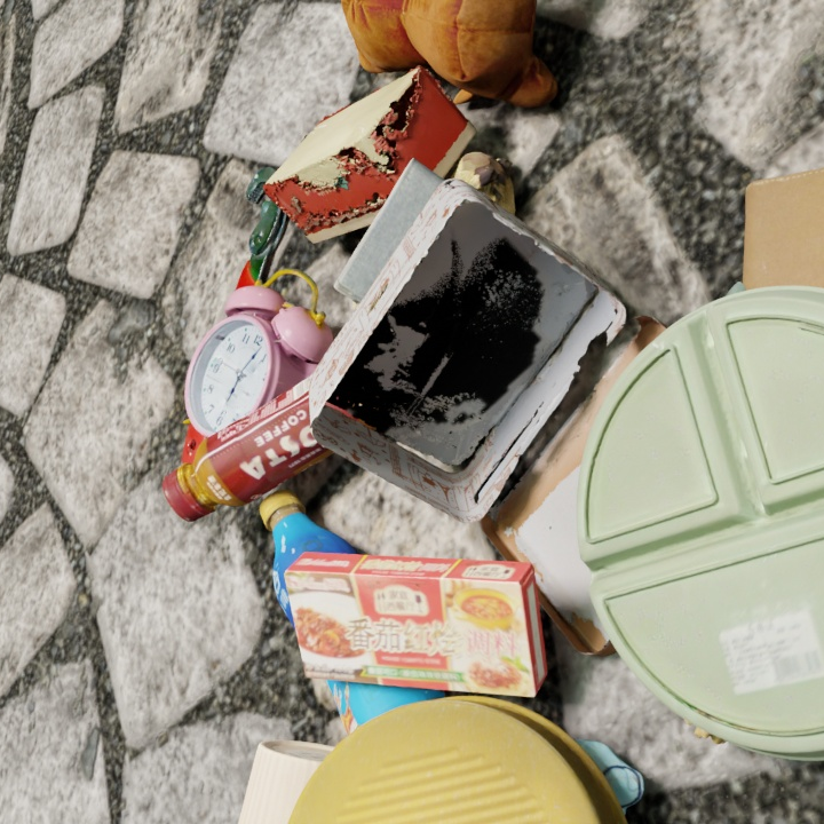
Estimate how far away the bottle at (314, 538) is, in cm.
72.1
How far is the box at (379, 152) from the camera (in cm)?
76.7
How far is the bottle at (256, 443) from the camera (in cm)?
76.8
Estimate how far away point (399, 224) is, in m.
0.728
